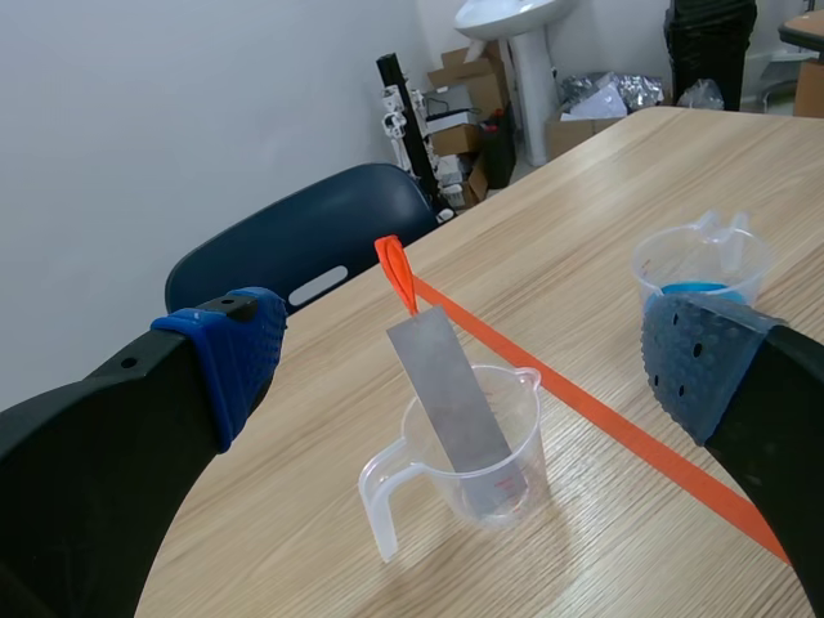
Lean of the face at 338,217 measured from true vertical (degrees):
31
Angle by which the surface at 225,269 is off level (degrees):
59
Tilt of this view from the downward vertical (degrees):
56
